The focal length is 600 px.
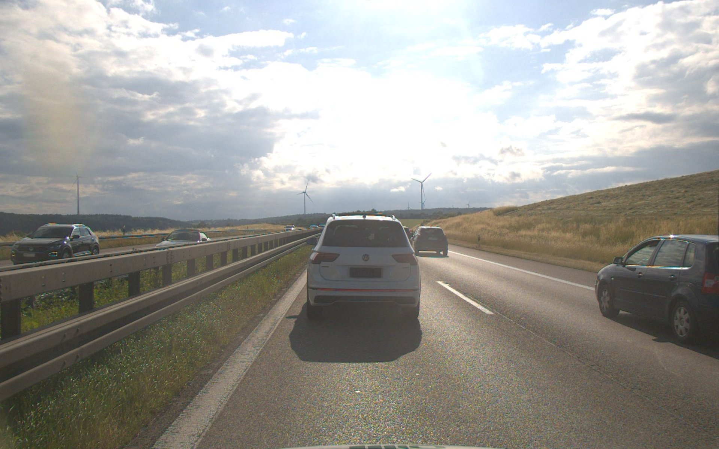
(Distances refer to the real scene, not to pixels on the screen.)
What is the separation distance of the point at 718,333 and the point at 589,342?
153 cm

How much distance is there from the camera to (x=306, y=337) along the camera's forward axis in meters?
8.35

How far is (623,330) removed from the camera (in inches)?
352

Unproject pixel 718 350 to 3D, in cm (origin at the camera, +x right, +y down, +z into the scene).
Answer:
(445, 156, 763)

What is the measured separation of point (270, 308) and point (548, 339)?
16.3ft

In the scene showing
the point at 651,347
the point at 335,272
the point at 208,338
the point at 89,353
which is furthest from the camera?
the point at 335,272

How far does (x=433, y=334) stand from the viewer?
8535 mm

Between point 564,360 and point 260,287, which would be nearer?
point 564,360

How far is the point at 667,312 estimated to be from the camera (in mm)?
8637

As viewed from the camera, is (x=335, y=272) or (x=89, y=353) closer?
(x=89, y=353)

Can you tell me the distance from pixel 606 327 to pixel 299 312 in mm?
4979

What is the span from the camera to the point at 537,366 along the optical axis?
667cm

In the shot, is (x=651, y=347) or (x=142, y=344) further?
(x=651, y=347)

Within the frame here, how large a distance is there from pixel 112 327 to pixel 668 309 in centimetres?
735

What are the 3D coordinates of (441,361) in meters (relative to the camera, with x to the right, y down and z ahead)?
(0.87, 1.54, 6.94)

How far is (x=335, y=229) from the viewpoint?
30.2 feet

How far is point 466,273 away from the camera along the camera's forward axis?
1982cm

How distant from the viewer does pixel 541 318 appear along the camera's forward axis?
10204mm

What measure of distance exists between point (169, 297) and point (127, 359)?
156 centimetres

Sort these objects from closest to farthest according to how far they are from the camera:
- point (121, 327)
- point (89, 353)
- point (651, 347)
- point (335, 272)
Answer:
point (89, 353)
point (121, 327)
point (651, 347)
point (335, 272)

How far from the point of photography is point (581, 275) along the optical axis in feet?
65.7

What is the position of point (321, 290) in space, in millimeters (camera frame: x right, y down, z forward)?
(-647, 977, 8937)

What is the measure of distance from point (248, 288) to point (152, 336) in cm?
437
